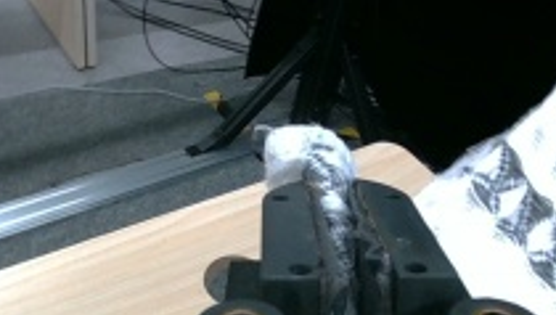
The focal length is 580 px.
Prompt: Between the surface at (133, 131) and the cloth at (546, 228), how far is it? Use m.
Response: 1.43

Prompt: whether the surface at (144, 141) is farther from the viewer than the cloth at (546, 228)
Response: yes

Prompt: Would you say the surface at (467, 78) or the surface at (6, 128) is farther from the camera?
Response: surface at (6, 128)

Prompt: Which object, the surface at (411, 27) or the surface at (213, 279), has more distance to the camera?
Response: surface at (411, 27)

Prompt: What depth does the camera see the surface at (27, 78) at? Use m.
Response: 1.57

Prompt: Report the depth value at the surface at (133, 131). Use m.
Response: 1.50

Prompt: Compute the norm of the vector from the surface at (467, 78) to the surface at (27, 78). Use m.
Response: 1.13

